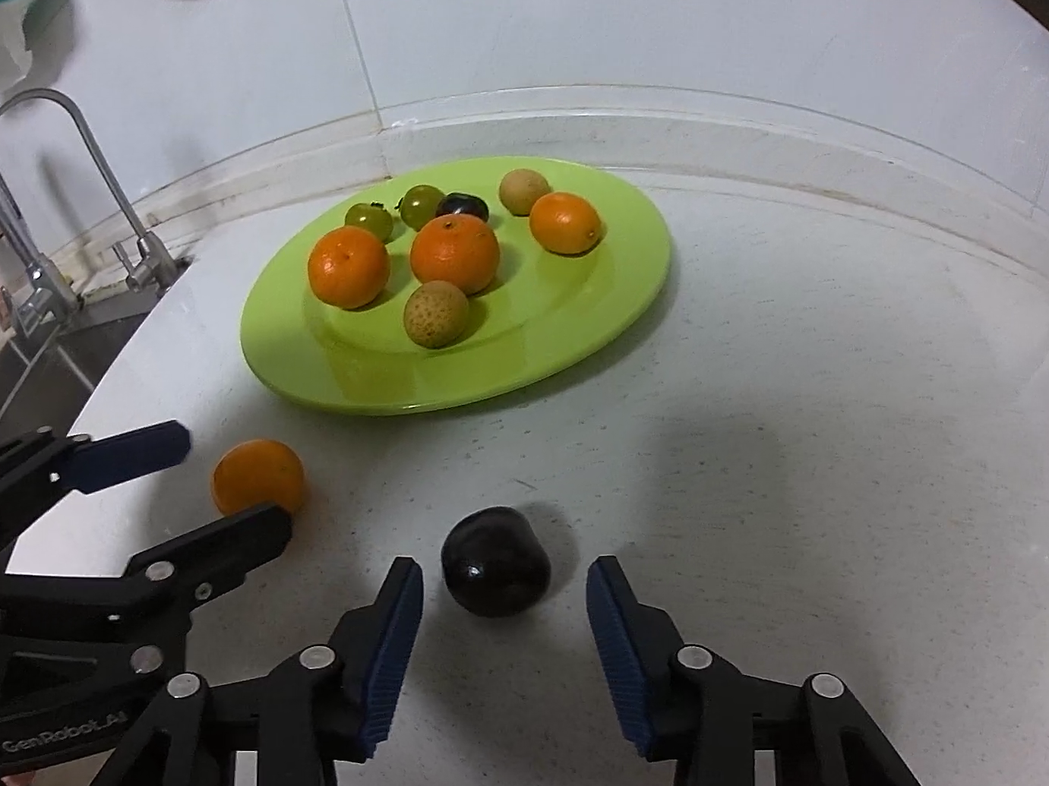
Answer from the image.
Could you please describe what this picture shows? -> Black robotic grippers reach over a pale countertop with fruit on it, near a plate holding more fruit, with a sink off to the left.
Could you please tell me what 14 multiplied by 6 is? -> 14 multiplied by 6 is 84.
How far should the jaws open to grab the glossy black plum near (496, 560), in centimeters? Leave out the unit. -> 2.7
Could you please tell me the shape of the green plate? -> Round, looking oval at this angle
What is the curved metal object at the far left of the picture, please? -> A faucet
